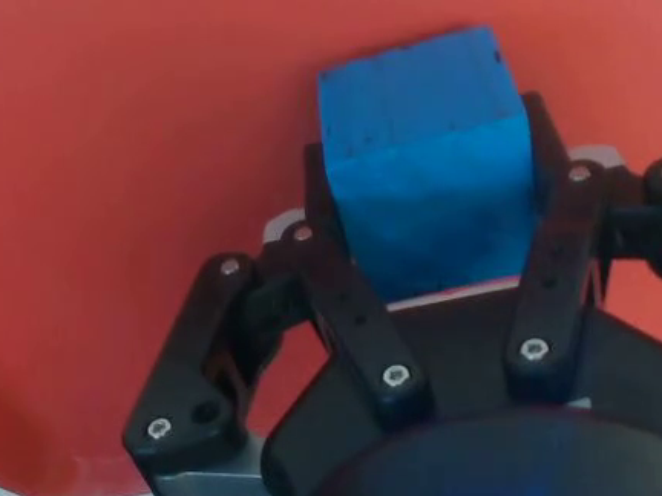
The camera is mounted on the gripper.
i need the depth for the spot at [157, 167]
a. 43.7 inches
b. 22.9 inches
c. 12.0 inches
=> c
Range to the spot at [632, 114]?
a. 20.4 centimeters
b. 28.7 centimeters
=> b
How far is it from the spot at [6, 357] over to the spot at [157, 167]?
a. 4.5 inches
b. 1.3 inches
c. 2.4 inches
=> a
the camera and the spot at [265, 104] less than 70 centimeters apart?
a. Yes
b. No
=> a
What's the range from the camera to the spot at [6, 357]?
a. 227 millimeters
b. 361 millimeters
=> b
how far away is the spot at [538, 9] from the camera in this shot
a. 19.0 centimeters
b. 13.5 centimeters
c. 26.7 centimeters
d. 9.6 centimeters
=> c
